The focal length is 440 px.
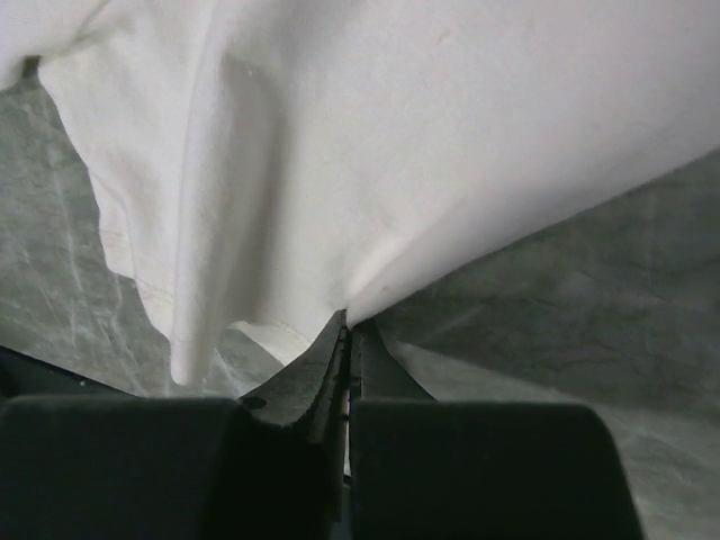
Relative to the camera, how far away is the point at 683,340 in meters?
0.110

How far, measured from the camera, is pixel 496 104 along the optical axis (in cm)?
9.6

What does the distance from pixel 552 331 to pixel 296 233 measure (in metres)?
0.081

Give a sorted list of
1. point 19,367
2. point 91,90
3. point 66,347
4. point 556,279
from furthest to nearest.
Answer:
point 19,367 > point 66,347 > point 91,90 > point 556,279

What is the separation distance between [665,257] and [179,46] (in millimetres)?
135

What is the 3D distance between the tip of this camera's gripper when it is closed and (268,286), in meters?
0.033

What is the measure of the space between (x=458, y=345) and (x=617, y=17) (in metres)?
0.095

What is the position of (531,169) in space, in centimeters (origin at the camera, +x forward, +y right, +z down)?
(9.9, 3.6, -2.2)

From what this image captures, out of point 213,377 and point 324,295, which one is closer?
point 324,295

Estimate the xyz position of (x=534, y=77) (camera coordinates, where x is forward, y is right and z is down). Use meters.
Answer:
(0.090, 0.034, -0.039)

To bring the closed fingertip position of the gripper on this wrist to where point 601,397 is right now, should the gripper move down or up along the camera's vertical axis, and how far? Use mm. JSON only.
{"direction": "down", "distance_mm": 20}

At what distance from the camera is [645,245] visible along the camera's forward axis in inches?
3.98

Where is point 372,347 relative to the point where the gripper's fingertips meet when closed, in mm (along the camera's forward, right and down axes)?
(-41, 6, 1)

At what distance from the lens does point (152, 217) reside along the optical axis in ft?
0.511

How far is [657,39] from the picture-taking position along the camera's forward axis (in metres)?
0.079

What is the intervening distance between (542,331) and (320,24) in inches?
3.88

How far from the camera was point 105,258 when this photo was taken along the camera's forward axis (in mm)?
184

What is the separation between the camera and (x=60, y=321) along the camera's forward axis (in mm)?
259

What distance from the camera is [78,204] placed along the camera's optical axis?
18.6 cm

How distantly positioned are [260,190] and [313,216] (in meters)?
0.017

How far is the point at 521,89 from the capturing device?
0.303 ft

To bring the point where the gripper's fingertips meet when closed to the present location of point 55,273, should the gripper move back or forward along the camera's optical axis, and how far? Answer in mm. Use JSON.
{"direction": "forward", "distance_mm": 79}

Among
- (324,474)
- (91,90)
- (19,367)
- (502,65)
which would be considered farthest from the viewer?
(19,367)

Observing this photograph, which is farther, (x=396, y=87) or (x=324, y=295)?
(x=324, y=295)

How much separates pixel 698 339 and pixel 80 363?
0.320 m

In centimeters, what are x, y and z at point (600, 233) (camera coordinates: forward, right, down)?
(10.4, 5.5, -0.8)

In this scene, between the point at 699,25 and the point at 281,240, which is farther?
the point at 281,240
